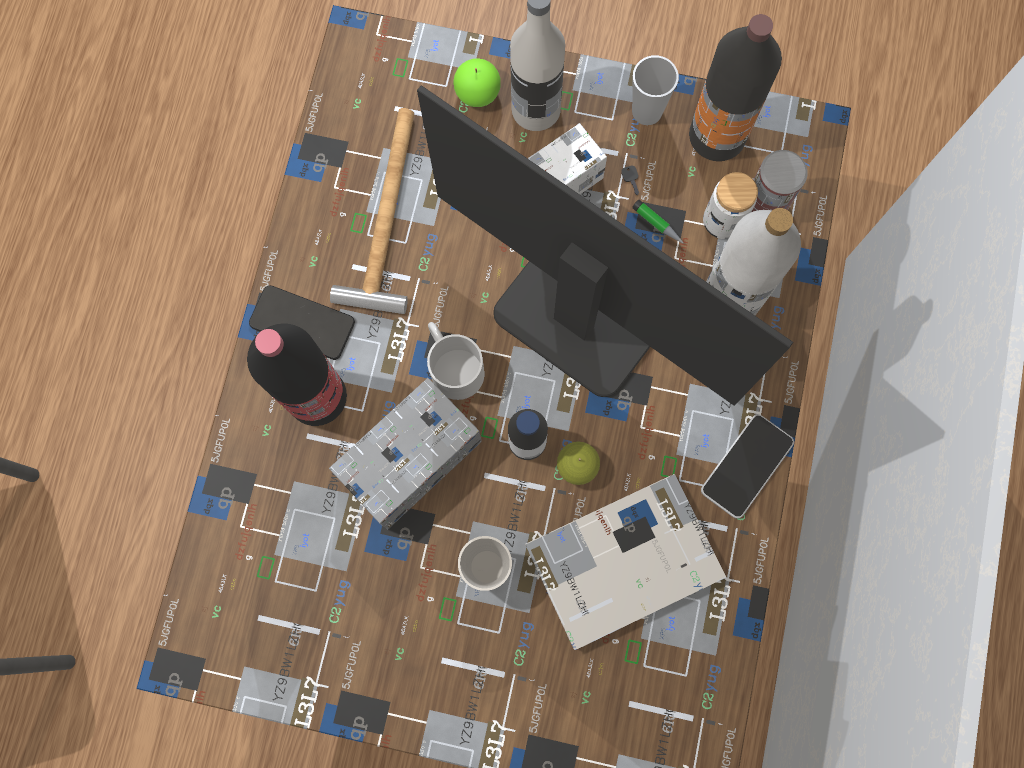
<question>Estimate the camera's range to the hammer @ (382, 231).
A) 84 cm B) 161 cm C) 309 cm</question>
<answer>B) 161 cm</answer>
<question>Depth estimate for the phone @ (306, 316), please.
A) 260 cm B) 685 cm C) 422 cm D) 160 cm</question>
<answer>D) 160 cm</answer>
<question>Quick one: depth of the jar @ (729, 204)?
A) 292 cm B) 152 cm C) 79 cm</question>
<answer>B) 152 cm</answer>
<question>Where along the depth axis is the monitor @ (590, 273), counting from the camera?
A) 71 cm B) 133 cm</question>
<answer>B) 133 cm</answer>
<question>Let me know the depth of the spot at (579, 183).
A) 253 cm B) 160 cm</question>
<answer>B) 160 cm</answer>
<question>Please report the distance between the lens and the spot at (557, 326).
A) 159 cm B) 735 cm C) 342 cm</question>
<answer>A) 159 cm</answer>
